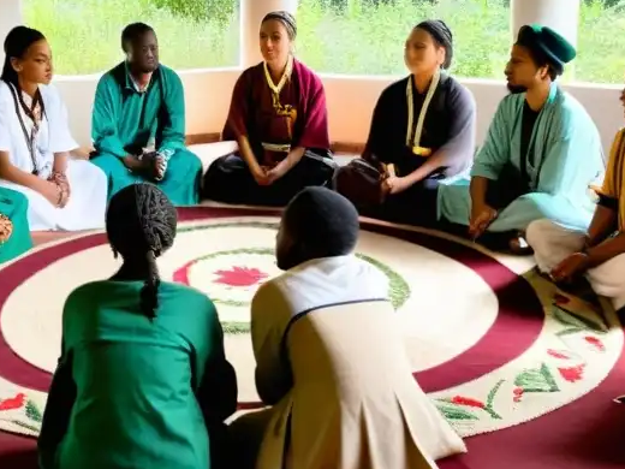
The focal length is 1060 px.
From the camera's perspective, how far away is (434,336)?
4.48 meters

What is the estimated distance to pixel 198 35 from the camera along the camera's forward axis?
889cm

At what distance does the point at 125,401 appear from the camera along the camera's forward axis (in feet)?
9.41

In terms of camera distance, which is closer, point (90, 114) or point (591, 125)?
point (591, 125)

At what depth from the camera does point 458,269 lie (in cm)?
534

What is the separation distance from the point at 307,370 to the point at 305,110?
12.1 ft

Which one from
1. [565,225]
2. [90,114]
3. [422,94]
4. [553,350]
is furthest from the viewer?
[90,114]

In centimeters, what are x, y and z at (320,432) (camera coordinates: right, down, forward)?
(2, 55, 303)

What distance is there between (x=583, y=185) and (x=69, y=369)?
131 inches

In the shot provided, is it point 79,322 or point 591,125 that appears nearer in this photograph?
point 79,322

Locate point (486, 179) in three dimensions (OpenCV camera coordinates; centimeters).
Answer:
(93, -30, 576)

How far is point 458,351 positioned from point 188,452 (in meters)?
1.63

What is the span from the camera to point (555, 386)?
4033 millimetres

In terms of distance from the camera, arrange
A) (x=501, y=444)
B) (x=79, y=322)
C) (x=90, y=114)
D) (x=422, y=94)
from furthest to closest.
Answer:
(x=90, y=114) > (x=422, y=94) > (x=501, y=444) > (x=79, y=322)

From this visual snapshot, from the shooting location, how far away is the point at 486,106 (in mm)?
7956

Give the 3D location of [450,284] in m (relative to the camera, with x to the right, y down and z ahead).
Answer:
(0.65, 0.23, 5.13)

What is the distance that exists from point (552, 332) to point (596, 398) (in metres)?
0.63

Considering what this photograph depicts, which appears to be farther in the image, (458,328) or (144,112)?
(144,112)

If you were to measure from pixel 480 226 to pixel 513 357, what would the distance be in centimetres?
149

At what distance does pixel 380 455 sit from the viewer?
3089mm

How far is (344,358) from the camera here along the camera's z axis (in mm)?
2956

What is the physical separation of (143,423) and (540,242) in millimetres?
2776

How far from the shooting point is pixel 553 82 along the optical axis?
219 inches
